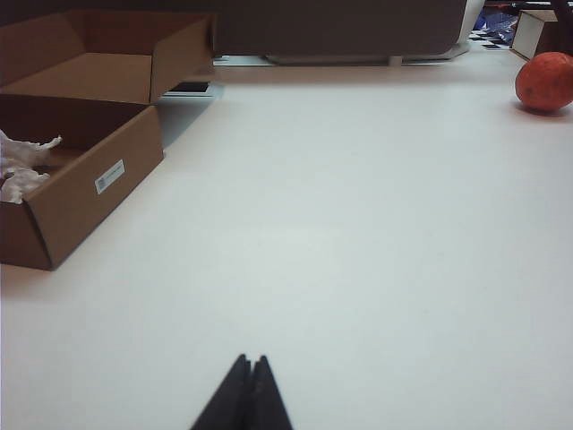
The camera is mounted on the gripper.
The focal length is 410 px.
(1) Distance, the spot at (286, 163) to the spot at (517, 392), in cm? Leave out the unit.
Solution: 29.5
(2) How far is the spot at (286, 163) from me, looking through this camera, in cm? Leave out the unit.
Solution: 44.1
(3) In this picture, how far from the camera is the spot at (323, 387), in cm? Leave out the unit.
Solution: 22.9
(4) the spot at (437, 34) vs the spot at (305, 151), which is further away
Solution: spot at (437, 34)
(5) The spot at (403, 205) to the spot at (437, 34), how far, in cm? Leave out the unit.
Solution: 45.7
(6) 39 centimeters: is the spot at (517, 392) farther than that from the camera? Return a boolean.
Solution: False
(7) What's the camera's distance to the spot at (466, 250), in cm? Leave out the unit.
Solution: 32.4
